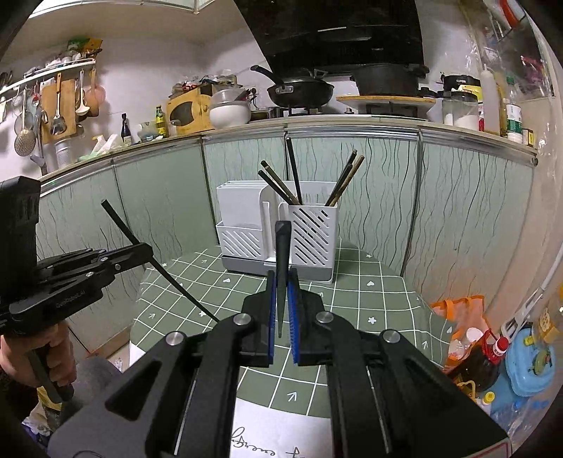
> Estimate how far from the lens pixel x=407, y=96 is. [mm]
Close to 615 mm.
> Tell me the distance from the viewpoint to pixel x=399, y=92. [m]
It's 0.62 m away.
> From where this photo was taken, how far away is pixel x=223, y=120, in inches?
I'd estimate 32 in.
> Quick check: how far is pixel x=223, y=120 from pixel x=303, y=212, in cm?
Looks like 68 cm.
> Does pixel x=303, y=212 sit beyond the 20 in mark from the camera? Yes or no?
No.
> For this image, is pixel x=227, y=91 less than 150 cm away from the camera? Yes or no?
Yes.
